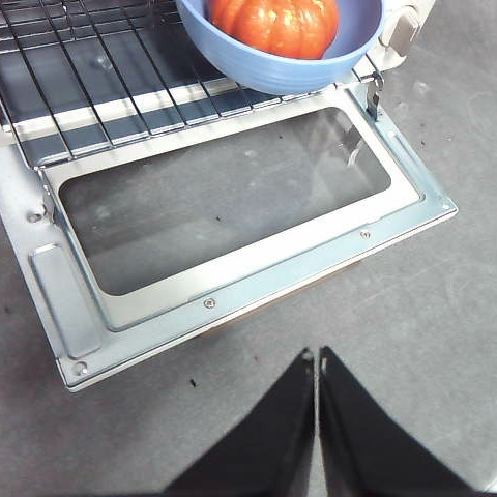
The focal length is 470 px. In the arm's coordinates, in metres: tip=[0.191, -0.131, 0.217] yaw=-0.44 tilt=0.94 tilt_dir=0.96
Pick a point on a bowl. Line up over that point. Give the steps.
Bowl: at (289, 66)
Going straight down, the gripper lands at: (249, 467)
Gap right in the image ≈ -0.005 m, after correcting for the viewing angle (in raw pixels, the point is right of the landing spot)
Gap up in the image ≈ 0.196 m
Image right, in the arm's axes = (cos(yaw), sin(yaw)) = (cos(-0.44), sin(-0.44)) = (0.905, -0.426)
Image up, in the arm's axes = (-sin(yaw), cos(yaw)) = (0.426, 0.905)
Move = gap right · image right + gap up · image up = -0.005 · (0.905, -0.426) + 0.196 · (0.426, 0.905) = (0.079, 0.180) m
Goal = tip + move = (0.191, -0.131) + (0.079, 0.180) = (0.270, 0.049) m
Length of the move = √(0.079² + 0.180²) = 0.197 m
Already lined up (within 0.02 m)? 0.197 ≥ 0.02, so no
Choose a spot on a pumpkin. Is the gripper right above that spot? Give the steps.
Pumpkin: at (274, 22)
Going straight down, the gripper lands at: (249, 467)
Gap right in the image ≈ -0.015 m, after correcting for the viewing angle (in raw pixels, the point is right of the landing spot)
Gap up in the image ≈ 0.233 m
Image right, in the arm's axes = (cos(yaw), sin(yaw)) = (cos(-0.44), sin(-0.44)) = (0.905, -0.426)
Image up, in the arm's axes = (-sin(yaw), cos(yaw)) = (0.426, 0.905)
Move = gap right · image right + gap up · image up = -0.015 · (0.905, -0.426) + 0.233 · (0.426, 0.905) = (0.086, 0.217) m
Goal = tip + move = (0.191, -0.131) + (0.086, 0.217) = (0.277, 0.086) m
Length of the move = √(0.086² + 0.217²) = 0.233 m
Lined up (within 0.02 m)? 0.233 ≥ 0.02, so no
